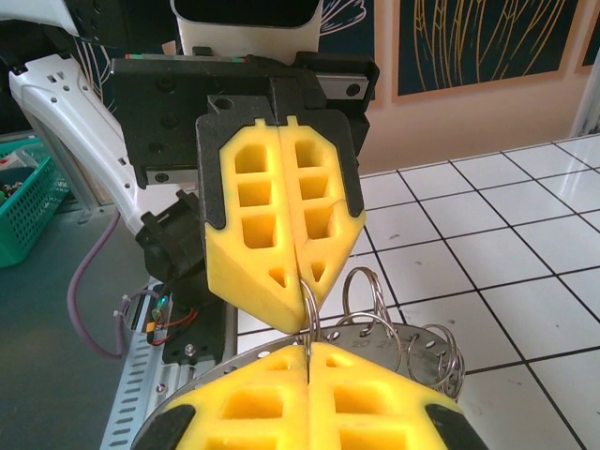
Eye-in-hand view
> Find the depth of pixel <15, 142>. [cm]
78.3 cm.
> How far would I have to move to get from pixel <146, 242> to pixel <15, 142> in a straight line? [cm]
62.0 cm.
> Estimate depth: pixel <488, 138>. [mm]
752 mm.
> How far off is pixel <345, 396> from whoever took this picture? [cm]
7.0 cm.
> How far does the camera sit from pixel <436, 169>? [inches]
26.8 in.
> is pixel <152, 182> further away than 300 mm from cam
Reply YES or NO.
NO.
